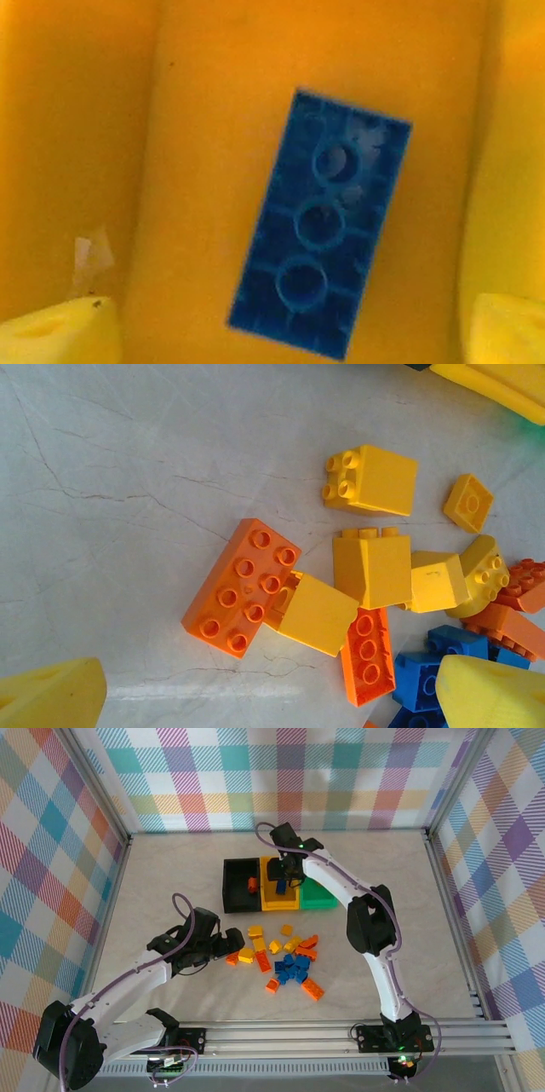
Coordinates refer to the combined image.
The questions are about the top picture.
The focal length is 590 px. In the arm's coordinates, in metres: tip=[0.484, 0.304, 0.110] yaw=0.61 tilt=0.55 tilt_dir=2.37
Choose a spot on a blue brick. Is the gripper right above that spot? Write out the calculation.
Blue brick: pixel (319, 220)
Going straight down, the gripper lands at: (319, 258)
Offset right in the image: about 0.000 m
Offset up in the image: about 0.009 m
Image right, in the arm's axes = (cos(yaw), sin(yaw)) = (cos(0.61), sin(0.61)) = (0.820, 0.573)
Image up, in the arm's axes = (-sin(yaw), cos(yaw)) = (-0.573, 0.820)
Move = offset right * image right + offset up * image up = 0.000 * (0.820, 0.573) + 0.009 * (-0.573, 0.820) = (-0.005, 0.007) m
Goal = tip + move = (0.484, 0.304) + (-0.005, 0.007) = (0.479, 0.311) m
Length of the move = sqrt((-0.005)^2 + 0.007^2) = 0.009 m
Lined up (within 0.02 m)? 0.009 < 0.02, so yes
